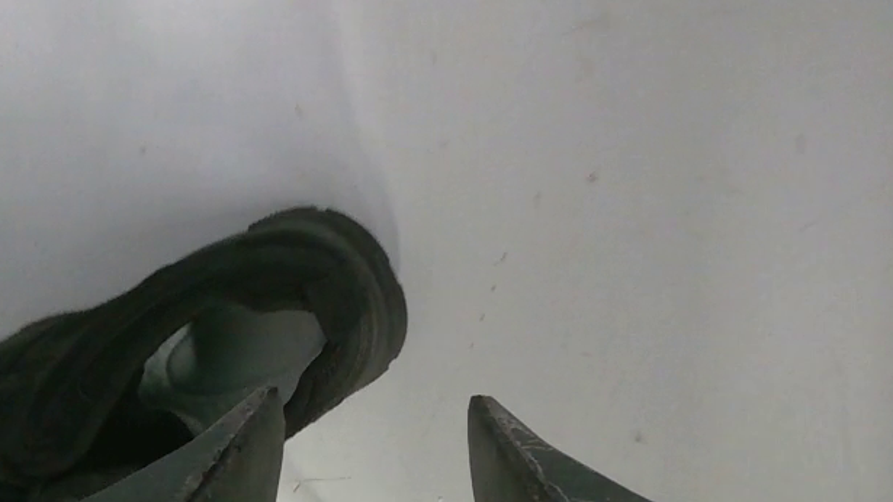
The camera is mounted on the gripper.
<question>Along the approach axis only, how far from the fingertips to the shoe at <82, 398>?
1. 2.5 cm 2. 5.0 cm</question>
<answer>2</answer>
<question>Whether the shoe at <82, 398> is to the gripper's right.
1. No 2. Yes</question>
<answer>1</answer>
